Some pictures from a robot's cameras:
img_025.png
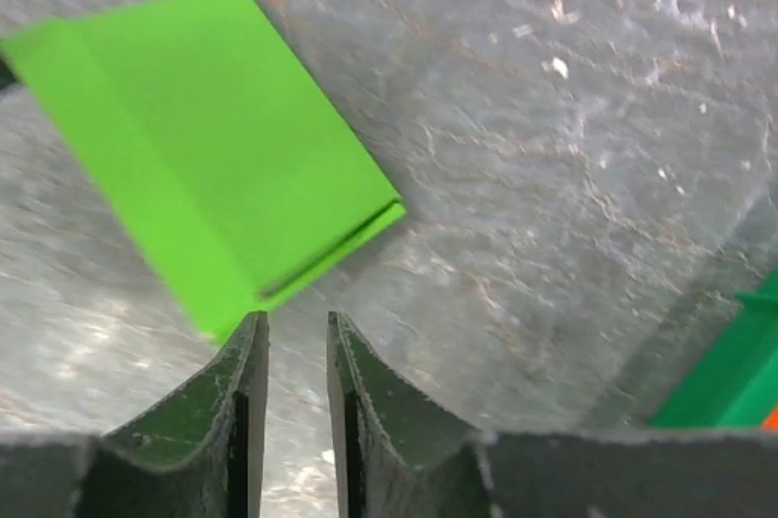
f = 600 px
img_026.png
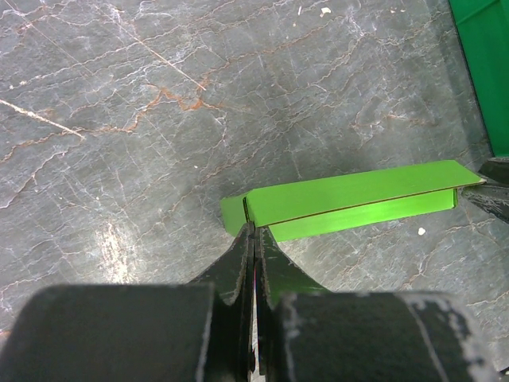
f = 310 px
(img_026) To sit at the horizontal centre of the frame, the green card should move left.
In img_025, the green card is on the left.
